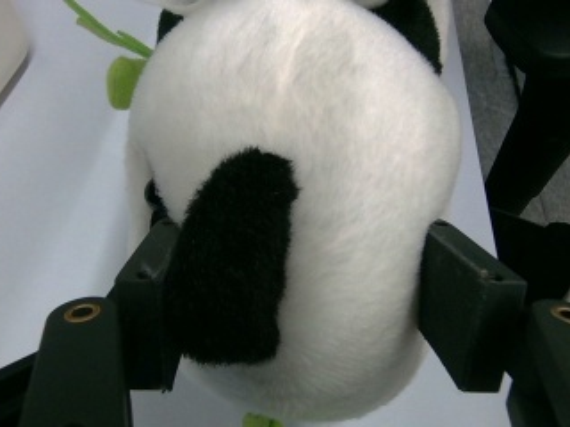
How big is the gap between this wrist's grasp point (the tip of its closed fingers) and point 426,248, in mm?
37

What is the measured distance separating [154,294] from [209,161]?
0.031m

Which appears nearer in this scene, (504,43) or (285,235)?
(285,235)

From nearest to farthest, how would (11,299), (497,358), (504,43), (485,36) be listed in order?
(497,358)
(11,299)
(504,43)
(485,36)

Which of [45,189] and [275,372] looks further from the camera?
[45,189]

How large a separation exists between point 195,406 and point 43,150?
18.9 cm

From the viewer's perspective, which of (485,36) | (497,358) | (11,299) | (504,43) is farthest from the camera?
(485,36)

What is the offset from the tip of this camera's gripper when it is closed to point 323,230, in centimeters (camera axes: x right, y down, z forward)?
(0.4, -0.4, -3.3)

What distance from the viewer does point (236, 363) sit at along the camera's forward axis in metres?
0.081

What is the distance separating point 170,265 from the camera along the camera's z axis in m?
0.076

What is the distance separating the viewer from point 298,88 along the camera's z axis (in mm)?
81

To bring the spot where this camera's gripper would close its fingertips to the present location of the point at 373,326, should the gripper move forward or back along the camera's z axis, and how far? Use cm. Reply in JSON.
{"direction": "back", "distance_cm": 2.9}

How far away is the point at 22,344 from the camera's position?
190 mm

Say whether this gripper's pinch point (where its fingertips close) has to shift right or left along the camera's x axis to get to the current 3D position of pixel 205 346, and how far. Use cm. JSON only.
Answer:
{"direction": "left", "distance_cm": 1.9}

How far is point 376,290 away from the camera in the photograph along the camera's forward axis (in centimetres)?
8.4

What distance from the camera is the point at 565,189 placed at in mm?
1094

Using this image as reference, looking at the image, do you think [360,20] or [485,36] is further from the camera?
[485,36]

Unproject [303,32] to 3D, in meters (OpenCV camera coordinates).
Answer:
(0.004, -0.039, 0.084)

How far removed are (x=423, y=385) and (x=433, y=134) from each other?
0.151 metres

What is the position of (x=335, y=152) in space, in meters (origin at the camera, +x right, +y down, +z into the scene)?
(0.010, -0.013, 0.081)

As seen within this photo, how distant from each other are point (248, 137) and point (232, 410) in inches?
5.90

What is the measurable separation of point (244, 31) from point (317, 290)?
0.191 feet

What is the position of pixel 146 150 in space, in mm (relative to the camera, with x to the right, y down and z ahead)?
(-34, -16, 94)

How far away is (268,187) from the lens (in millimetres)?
78

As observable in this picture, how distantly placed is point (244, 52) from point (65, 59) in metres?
0.271

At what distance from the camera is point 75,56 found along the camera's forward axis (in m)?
0.287

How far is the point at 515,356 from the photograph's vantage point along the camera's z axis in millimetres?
68
